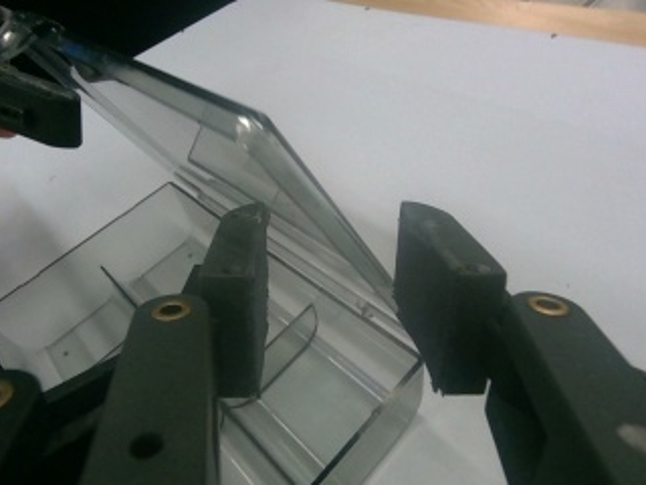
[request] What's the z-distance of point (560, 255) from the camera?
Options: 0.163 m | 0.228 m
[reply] 0.228 m
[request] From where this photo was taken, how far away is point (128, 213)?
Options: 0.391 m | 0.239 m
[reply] 0.239 m
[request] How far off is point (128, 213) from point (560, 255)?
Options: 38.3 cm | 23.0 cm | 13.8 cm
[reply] 23.0 cm
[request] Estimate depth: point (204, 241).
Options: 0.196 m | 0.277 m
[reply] 0.277 m
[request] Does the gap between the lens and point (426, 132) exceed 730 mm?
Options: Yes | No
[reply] No
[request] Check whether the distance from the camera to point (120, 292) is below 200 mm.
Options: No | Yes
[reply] No
